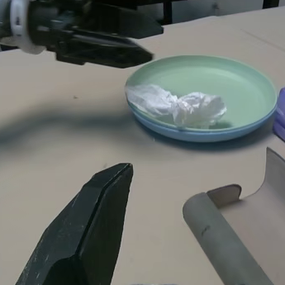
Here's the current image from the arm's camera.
**Is the pale blue plate at [196, 134] located more distant from the camera compared to the spot at [230, 35]?**
no

**When you look at this picture and think about how far things are from the camera, which would you say is nearer, the spot at [146, 100] or the spot at [162, 279]?**
the spot at [162, 279]

**How much extra distance from the camera does the spot at [97, 16] have compared with the spot at [188, 270] (centimetres)?**
9.7 cm

**Depth of the spot at [259, 148] from the viewer (centimetres)?**
34.1 cm

**Find the distance between the spot at [110, 27] and the camera. [centimetres]**
34.0 cm

**How far is the spot at [146, 100] away from the pale blue plate at [196, 134] (centimetres)?**
6.6 cm

**Could you work out the distance between the spot at [110, 27] and the spot at [97, 16] (centimetres)?**
1.7 cm

